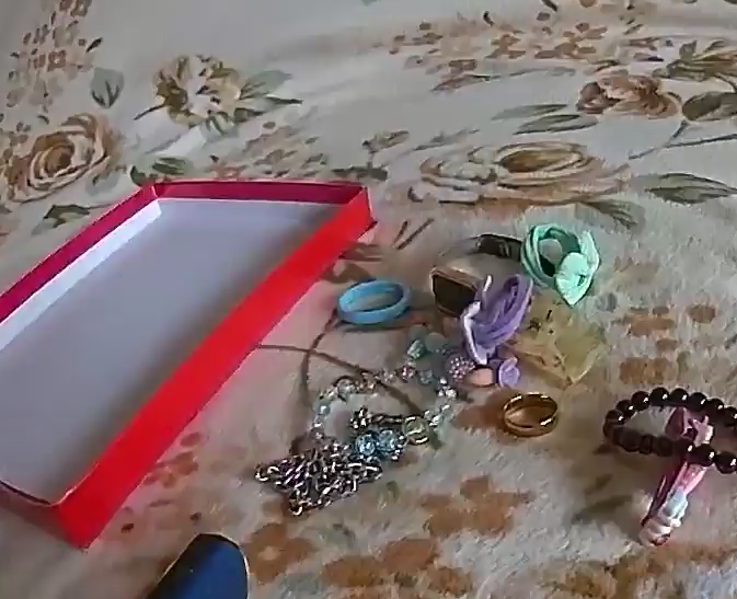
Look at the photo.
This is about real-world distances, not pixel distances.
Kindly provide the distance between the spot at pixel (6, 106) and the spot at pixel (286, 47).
The distance of the spot at pixel (6, 106) from the spot at pixel (286, 47) is about 38.1 cm.

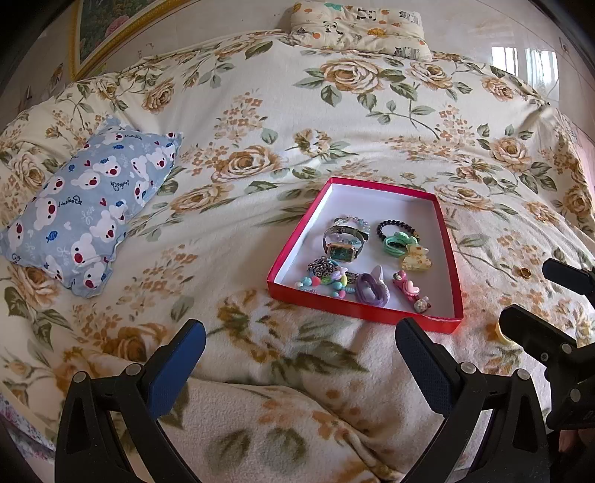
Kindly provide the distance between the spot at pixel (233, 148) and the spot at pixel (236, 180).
The distance of the spot at pixel (233, 148) from the spot at pixel (236, 180) is about 11.0 cm.

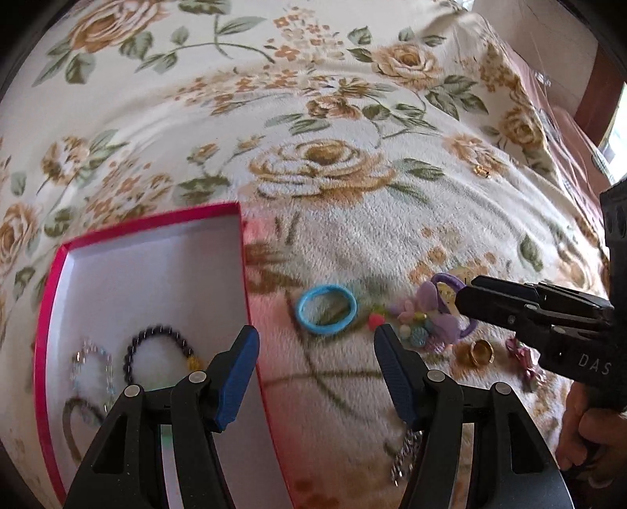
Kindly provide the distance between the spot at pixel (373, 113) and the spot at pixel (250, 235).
The distance of the spot at pixel (373, 113) from the spot at pixel (250, 235) is about 28.5 cm.

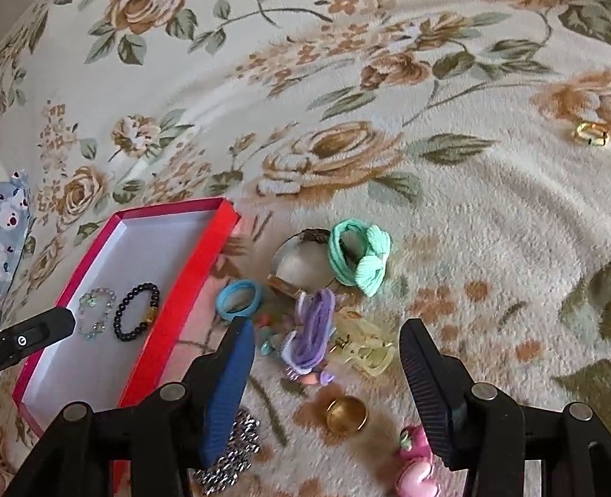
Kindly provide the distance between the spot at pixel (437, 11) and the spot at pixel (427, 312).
The distance of the spot at pixel (437, 11) from the spot at pixel (427, 312) is about 41.6 cm.

